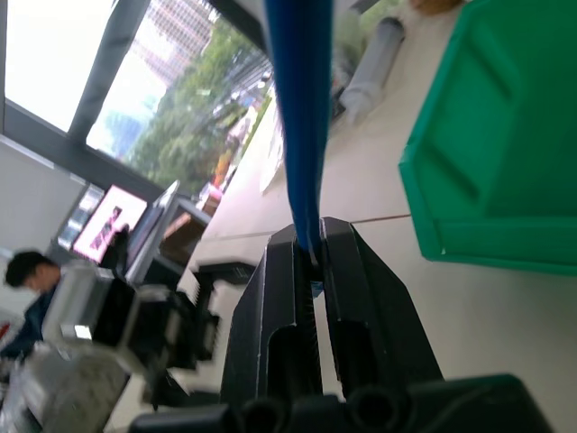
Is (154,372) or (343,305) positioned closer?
(343,305)

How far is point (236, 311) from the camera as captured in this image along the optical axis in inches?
2.74

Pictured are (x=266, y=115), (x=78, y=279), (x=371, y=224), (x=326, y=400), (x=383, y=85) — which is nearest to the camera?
(x=326, y=400)

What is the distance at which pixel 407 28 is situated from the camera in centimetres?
48.3

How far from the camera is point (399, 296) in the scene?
2.64 inches

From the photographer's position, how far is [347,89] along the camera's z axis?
1.449ft

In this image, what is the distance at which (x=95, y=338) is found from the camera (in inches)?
8.07

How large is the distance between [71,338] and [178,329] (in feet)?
0.235

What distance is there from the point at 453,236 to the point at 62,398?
0.967 ft

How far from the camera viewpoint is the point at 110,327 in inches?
8.49

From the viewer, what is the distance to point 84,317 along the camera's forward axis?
204 mm

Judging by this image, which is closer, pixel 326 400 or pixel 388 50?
pixel 326 400

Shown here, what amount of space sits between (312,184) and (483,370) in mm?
174

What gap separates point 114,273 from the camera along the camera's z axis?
231mm

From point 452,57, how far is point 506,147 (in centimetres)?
7.5

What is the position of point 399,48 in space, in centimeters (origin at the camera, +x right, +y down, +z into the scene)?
(15.3, -22.2, 46.7)

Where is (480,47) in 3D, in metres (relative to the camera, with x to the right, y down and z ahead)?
(0.131, -0.112, 0.235)

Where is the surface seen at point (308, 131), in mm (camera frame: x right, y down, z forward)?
(4, -14, 58)

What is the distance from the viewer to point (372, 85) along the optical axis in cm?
42.4

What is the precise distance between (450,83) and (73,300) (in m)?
0.262

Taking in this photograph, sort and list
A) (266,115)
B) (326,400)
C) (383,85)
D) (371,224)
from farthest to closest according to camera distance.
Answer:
(266,115), (383,85), (371,224), (326,400)

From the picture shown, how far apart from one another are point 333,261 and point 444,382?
0.096ft

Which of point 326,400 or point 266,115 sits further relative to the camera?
point 266,115
